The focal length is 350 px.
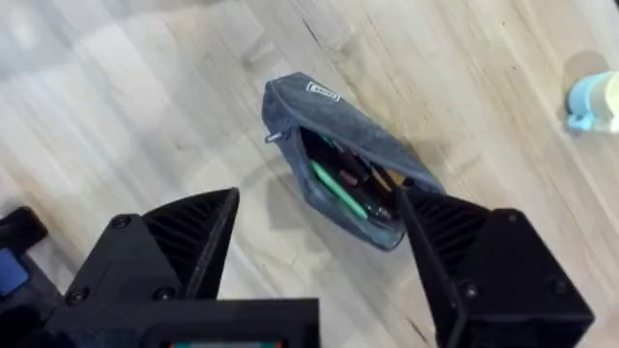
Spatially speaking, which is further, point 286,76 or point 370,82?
point 370,82

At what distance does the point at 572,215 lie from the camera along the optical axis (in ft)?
1.49

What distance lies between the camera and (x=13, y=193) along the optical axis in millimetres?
437

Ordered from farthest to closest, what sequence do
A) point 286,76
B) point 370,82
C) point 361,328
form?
point 361,328
point 370,82
point 286,76

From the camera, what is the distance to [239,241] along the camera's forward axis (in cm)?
44.9

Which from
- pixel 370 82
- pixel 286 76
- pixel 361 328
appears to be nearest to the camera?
pixel 286 76

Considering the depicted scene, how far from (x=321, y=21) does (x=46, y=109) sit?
1.135ft

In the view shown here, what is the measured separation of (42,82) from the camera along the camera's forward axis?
1.381ft

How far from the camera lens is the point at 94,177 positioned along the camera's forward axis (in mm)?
436

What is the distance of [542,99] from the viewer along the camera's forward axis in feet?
1.42

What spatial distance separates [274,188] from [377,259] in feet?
0.53

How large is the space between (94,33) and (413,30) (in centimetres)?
37.6

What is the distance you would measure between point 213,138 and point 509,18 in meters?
0.38

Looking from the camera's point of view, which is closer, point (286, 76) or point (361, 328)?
point (286, 76)

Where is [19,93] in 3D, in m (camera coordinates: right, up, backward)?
(-0.351, 0.091, -0.422)

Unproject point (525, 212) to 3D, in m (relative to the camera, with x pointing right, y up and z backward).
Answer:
(0.271, -0.055, -0.452)

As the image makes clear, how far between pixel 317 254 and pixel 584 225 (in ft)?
1.14

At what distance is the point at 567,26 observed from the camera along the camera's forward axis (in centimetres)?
42.3

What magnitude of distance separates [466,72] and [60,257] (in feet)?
1.82

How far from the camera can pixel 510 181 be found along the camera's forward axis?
446 mm

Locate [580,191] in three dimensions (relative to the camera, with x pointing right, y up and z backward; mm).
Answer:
(340, -29, -450)

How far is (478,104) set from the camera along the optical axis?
43.3 centimetres
